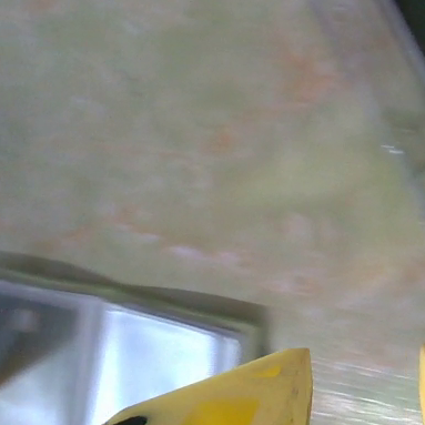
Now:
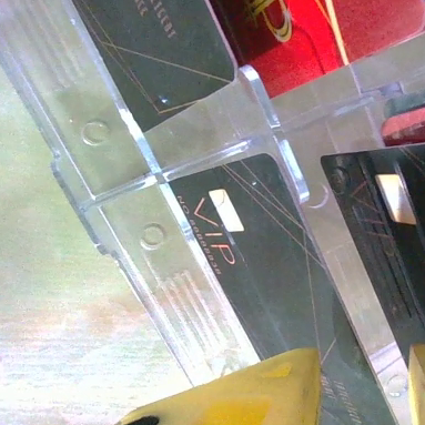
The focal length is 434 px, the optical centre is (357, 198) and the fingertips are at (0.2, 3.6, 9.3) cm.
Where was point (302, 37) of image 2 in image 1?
out of view
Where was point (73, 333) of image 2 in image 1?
[389, 283]
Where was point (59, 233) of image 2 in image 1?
[385, 208]
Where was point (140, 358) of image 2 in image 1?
out of view
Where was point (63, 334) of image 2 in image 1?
[383, 283]
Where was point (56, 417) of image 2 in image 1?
[376, 347]
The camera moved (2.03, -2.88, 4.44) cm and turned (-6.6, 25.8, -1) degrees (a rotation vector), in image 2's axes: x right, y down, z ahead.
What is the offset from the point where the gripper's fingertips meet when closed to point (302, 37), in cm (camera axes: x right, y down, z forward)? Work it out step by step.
In image 1: out of view, so can't triangulate
Depth by eye ≈ 8.1 cm
Right of the camera = (x - centre x) * depth / focal length = (302 - 357) * 8.1 / 434 = -1.0 cm
Down from the camera = (y - centre y) * depth / focal length = (37 - 198) * 8.1 / 434 = -3.0 cm
Offset = (right, down, depth) - fingertips = (-1.0, -3.0, 8.1) - (0.2, 3.6, 9.3) = (-1.2, -6.6, -1.2) cm
Between the fingers? no
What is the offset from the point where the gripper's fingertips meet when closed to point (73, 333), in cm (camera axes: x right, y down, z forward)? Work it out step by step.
In image 1: (389, 283)
Lens distortion: small
Without the rotation = (389, 283) rotated by (6.6, -25.8, 1) degrees = (185, 234)
Parallax in x = 185 - 73 = 112 px
Pixels from centre = 185 - 357 = -172 px
Depth = (focal length * move right - pixels from centre * move ahead) / parallax = (434 * 2.03 - (-172) * 4.44) / 112 = (881.02 - (-763.68)) / 112 = 1644.7 / 112 = 14.7 cm
Right of the camera ≈ -9.8 cm
Down from the camera ≈ 4.6 cm
Offset = (right, down, depth) - fingertips = (-9.8, 4.6, 14.7) - (0.2, 3.6, 9.3) = (-10.0, 1.0, 5.4) cm
Between the fingers? no
